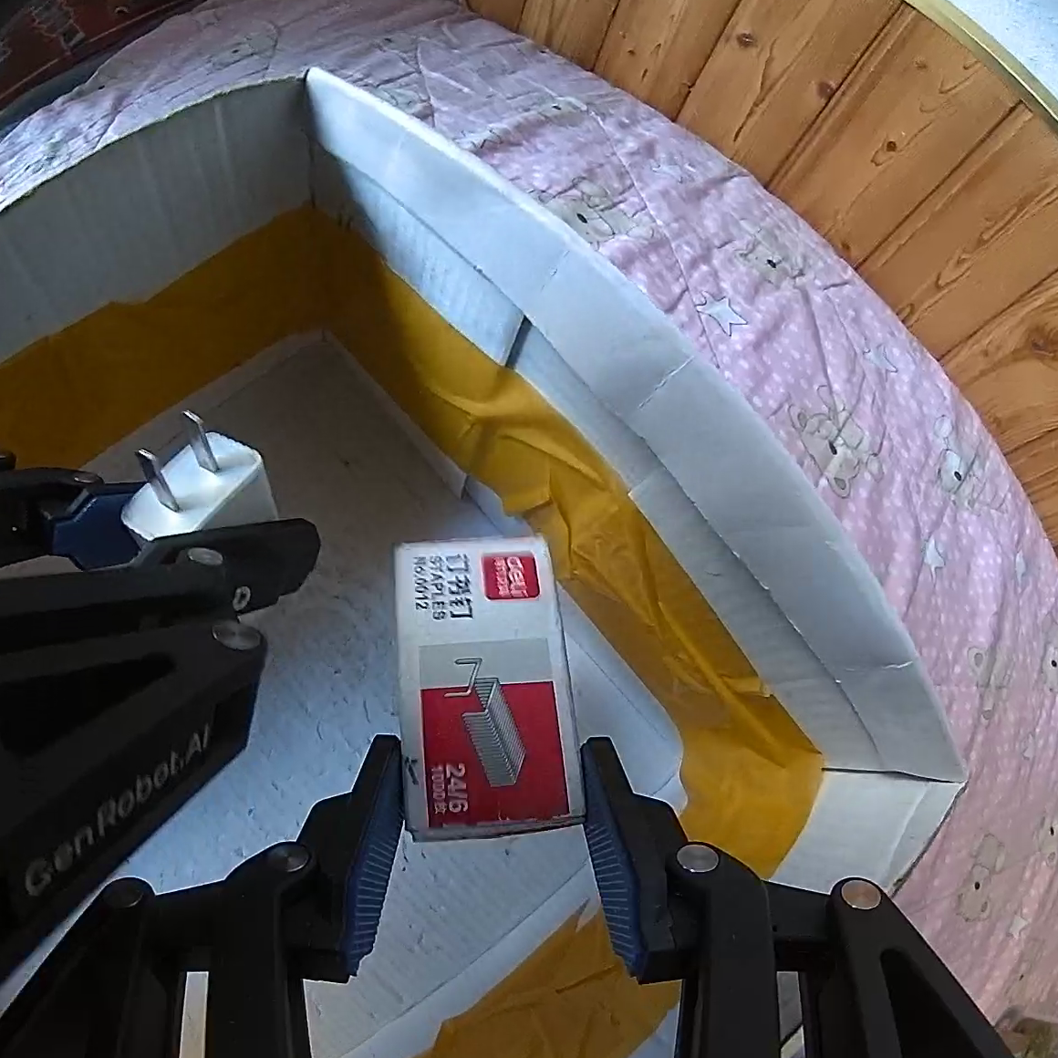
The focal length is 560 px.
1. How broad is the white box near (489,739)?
0.036m.
